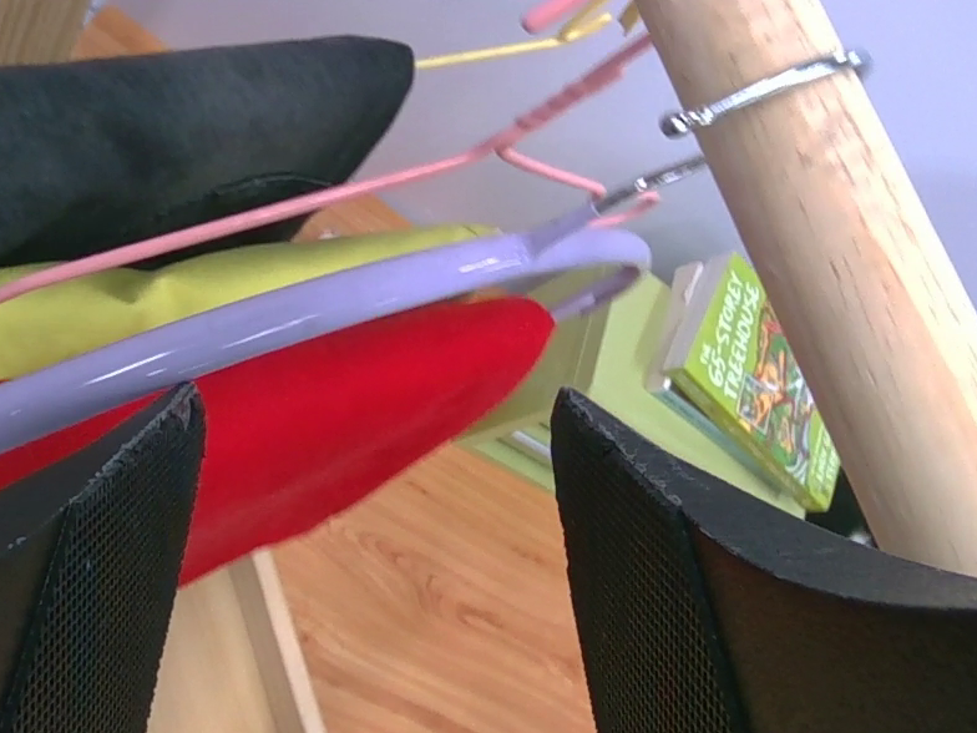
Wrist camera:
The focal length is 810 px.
Where should a robot be, right or left of the black garment at <49, 162>, to pull it away from the side edge of the picture it's nearest?
right

If this photo were printed mirror-reversed across a two-page spread, which page would the yellow-green garment at <99, 308> be on, left or right?
right

